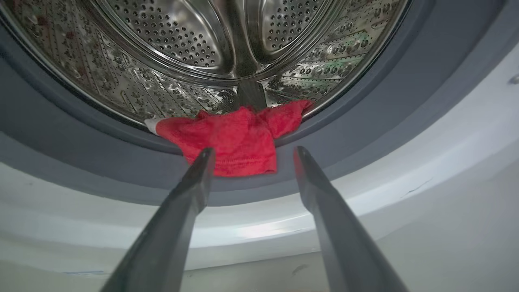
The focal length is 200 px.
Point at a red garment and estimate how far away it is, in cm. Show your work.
Pixel: (240, 133)
Opposite edges: (228, 113), (235, 176)
Apparent size = √((235 - 228)² + (176 - 113)²) = 63 px
Physical size ≈ 6.7 cm
Distance from the camera = focal length × physical size / apparent size = 200 × 6.7 / 63 = 21.3 cm
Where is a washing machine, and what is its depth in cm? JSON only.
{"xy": [400, 65], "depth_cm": 15.5}
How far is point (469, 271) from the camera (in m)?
0.437
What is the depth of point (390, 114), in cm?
16.1
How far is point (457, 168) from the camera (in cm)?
18.9
